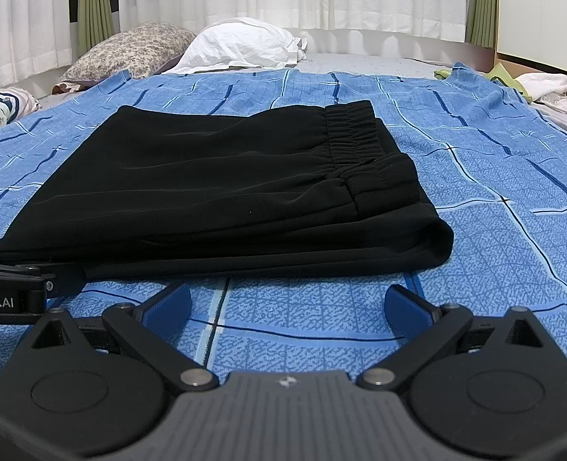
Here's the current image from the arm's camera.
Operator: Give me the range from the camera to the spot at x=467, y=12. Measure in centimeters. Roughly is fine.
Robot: 117 cm
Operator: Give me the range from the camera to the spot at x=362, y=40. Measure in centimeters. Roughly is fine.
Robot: 145 cm
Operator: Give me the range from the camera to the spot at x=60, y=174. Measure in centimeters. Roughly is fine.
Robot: 26 cm
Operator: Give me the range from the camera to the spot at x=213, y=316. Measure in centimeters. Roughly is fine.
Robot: 15 cm
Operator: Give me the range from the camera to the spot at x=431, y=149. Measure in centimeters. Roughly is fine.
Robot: 31 cm
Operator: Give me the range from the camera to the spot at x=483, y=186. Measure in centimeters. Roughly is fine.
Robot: 23 cm
